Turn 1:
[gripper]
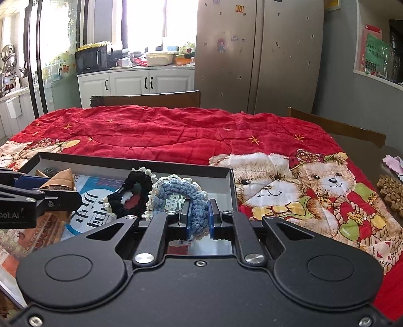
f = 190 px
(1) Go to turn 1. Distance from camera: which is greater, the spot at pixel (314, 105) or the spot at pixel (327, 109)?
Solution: The spot at pixel (314, 105).
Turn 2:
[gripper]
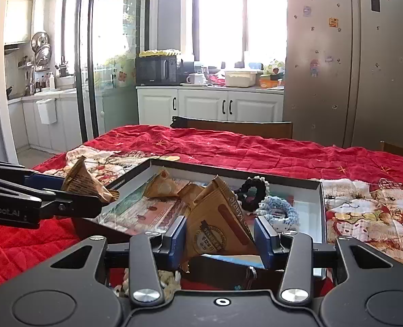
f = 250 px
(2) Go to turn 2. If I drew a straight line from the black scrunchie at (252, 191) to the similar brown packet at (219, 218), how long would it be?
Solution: 28.6 centimetres.
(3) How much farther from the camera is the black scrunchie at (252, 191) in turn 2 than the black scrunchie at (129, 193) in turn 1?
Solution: 19.7 centimetres.
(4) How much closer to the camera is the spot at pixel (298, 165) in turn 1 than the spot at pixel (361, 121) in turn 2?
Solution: 95.0 centimetres.
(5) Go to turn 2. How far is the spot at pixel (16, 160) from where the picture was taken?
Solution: 129.4 centimetres.
